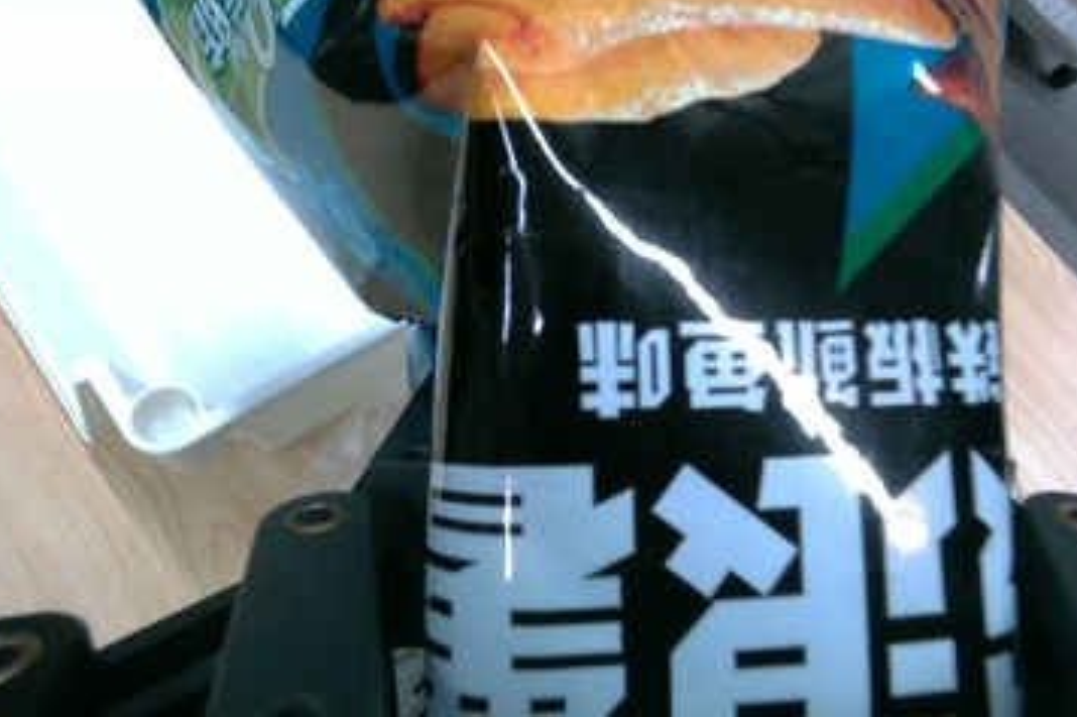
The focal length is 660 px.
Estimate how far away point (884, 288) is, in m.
0.06
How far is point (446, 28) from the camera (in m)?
0.06
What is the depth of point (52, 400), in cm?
23.6
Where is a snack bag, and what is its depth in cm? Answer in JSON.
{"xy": [718, 530], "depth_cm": 5.9}
